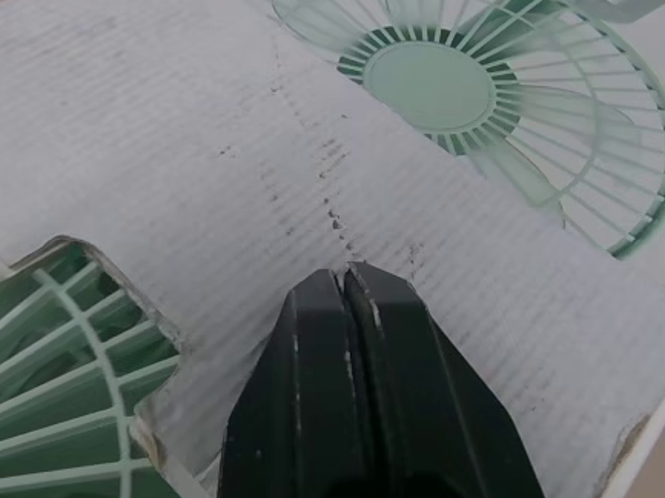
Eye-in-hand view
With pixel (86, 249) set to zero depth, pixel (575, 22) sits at 58 mm.
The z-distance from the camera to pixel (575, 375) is 98 mm.
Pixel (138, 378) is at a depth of 94 mm.
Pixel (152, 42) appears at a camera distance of 131 mm.
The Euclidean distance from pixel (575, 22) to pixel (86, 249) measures 135 mm.
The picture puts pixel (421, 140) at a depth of 126 mm.
